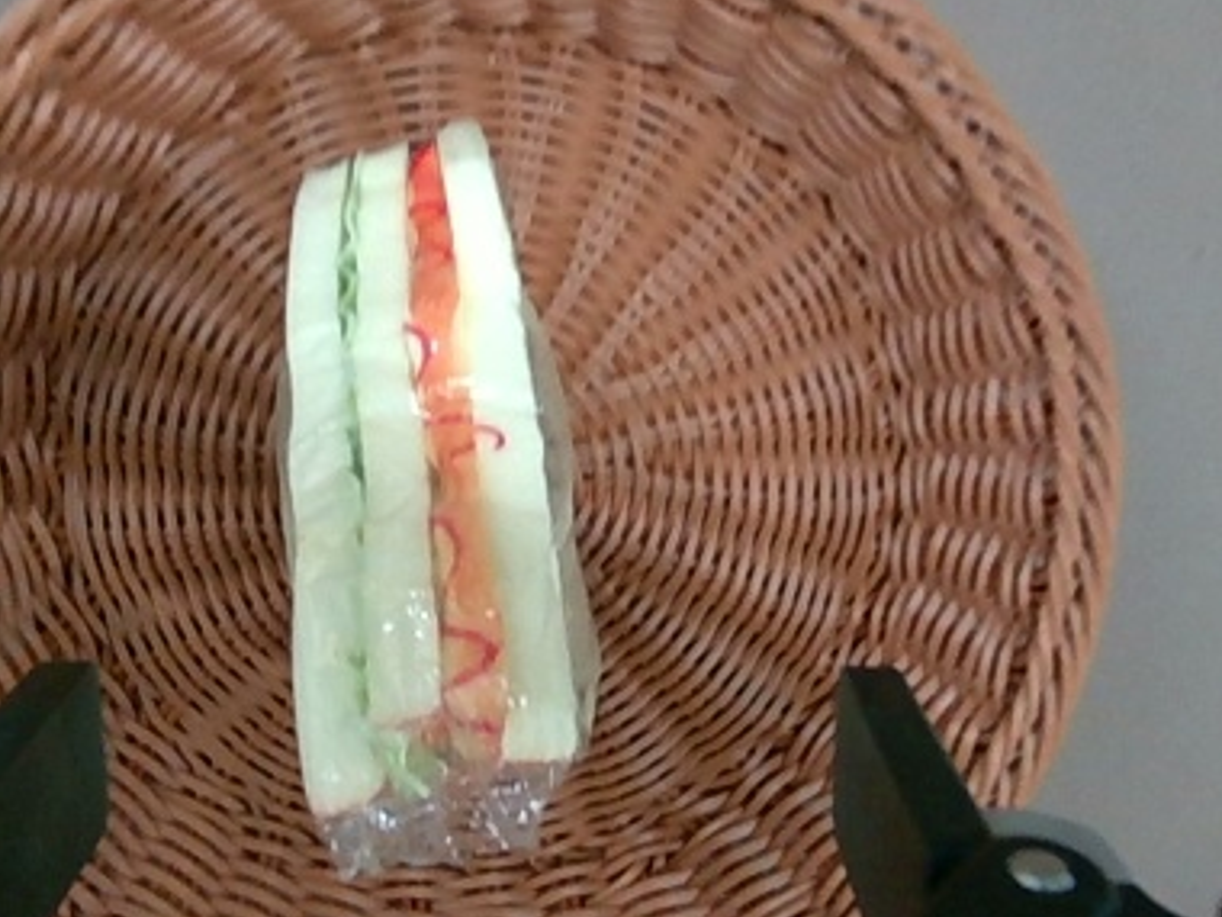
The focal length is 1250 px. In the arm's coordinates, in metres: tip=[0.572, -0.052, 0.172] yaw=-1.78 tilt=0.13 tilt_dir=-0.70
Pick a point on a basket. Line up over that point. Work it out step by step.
Basket: pixel (821, 307)
Where the gripper would land: (481, 575)
Gap right in the picture ≈ 0.087 m
Gap up in the picture ≈ 0.038 m
Picture right, in the arm's axes = (cos(yaw), sin(yaw)) = (cos(-1.78), sin(-1.78)) = (-0.208, -0.978)
Picture up, in the arm's axes = (-sin(yaw), cos(yaw)) = (0.978, -0.208)
Move = gap right * picture right + gap up * picture up = 0.087 * (-0.208, -0.978) + 0.038 * (0.978, -0.208) = (0.019, -0.093) m
Goal = tip + move = (0.572, -0.052) + (0.019, -0.093) = (0.591, -0.145) m
Length of the move = sqrt(0.019^2 + (-0.093)^2) = 0.095 m
Lined up before moving (within 0.02 m)? 0.095 >= 0.02, so no
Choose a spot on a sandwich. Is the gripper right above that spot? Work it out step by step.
Sandwich: pixel (429, 481)
Where the gripper would land: (481, 575)
Gap right in the picture ≈ -0.009 m
Gap up in the picture ≈ 0.015 m
Picture right, in the arm's axes = (cos(yaw), sin(yaw)) = (cos(-1.78), sin(-1.78)) = (-0.208, -0.978)
Picture up, in the arm's axes = (-sin(yaw), cos(yaw)) = (0.978, -0.208)
Move = gap right * picture right + gap up * picture up = -0.009 * (-0.208, -0.978) + 0.015 * (0.978, -0.208) = (0.017, 0.006) m
Goal = tip + move = (0.572, -0.052) + (0.017, 0.006) = (0.589, -0.046) m
Length of the move = sqrt(0.017^2 + 0.006^2) = 0.018 m
Lined up (within 0.02 m)? 0.018 < 0.02, so yes
